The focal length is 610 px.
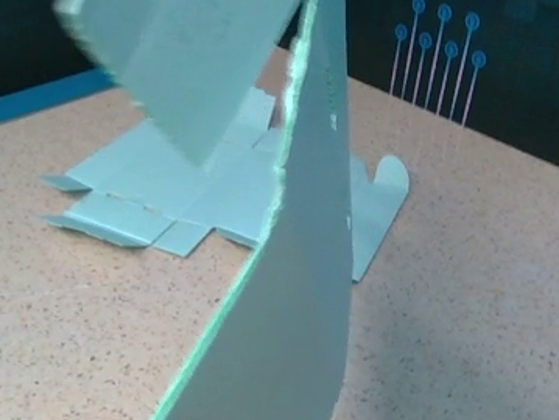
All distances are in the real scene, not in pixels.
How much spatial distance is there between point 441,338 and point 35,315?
312 millimetres

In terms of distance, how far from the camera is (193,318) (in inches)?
18.63

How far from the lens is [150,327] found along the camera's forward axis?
46.4 centimetres

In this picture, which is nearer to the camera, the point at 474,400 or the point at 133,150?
the point at 474,400

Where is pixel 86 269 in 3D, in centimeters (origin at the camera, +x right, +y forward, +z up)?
(-16.3, 51.2, -5.0)

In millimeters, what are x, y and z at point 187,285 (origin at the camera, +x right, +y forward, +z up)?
(-75, 501, -62)

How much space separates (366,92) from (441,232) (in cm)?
29.4

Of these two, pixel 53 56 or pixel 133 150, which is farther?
pixel 53 56

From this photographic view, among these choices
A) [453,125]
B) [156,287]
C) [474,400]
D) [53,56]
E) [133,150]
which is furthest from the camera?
[53,56]

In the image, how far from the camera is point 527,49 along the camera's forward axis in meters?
0.642

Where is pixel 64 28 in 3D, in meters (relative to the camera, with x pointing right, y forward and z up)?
(-0.288, 0.803, 0.243)

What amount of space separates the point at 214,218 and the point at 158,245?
0.198 ft

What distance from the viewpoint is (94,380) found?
422 mm

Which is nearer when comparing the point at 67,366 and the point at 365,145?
the point at 67,366

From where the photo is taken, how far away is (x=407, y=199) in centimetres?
61.0

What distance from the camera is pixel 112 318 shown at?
0.470 m

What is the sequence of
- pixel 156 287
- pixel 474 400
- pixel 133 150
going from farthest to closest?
1. pixel 133 150
2. pixel 156 287
3. pixel 474 400

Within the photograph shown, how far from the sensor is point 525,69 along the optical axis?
652 millimetres

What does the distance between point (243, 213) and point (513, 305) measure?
0.815ft

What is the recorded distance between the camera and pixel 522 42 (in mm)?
644

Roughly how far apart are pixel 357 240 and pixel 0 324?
0.302 meters

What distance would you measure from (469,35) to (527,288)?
0.317 meters

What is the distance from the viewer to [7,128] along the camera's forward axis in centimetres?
70.0
